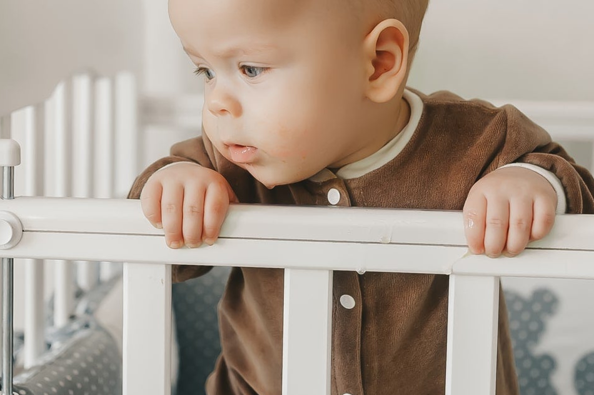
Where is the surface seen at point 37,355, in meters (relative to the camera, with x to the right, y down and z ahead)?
(-0.27, 0.16, 1.04)

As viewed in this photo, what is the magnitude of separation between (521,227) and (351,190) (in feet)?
0.64

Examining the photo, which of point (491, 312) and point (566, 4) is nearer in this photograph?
point (491, 312)

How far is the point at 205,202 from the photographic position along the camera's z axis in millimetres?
632

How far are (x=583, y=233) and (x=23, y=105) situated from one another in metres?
0.47

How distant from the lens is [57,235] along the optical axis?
25.7 inches

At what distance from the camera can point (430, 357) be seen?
0.80 metres

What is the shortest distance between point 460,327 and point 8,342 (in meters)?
0.32

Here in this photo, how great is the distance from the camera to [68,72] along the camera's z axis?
38.6 inches

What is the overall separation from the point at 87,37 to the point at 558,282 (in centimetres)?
62

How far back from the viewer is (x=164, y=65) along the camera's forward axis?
54.6 inches

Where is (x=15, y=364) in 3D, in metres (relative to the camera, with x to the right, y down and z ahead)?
(-0.34, 0.20, 1.20)

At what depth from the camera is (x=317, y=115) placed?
67cm

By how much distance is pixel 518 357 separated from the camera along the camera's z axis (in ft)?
4.00

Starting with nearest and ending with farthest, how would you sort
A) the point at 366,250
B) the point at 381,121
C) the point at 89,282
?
the point at 366,250, the point at 381,121, the point at 89,282

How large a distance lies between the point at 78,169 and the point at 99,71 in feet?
0.40

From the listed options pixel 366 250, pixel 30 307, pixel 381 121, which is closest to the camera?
pixel 366 250

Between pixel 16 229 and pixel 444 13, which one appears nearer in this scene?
pixel 16 229

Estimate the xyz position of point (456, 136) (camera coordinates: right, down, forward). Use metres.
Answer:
(0.13, -0.05, 0.80)

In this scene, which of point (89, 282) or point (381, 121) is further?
point (89, 282)

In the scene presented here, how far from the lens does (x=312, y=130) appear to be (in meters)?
0.68

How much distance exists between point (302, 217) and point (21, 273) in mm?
657

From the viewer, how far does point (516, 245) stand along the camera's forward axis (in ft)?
2.02
